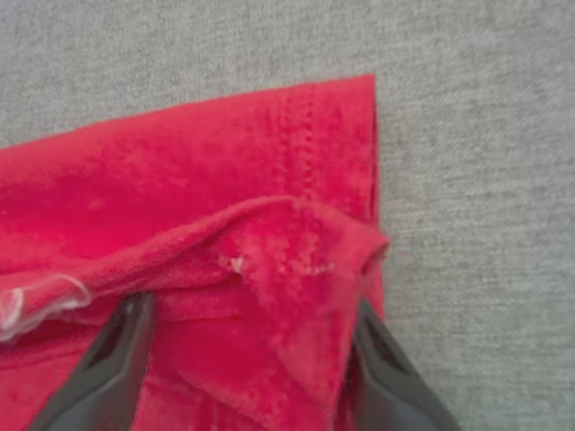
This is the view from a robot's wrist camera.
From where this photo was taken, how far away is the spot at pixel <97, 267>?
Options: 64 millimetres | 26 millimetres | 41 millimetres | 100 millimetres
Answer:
100 millimetres
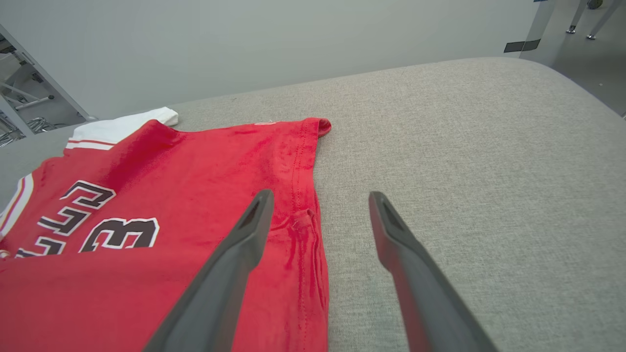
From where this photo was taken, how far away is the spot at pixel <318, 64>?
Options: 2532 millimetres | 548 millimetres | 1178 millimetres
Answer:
548 millimetres
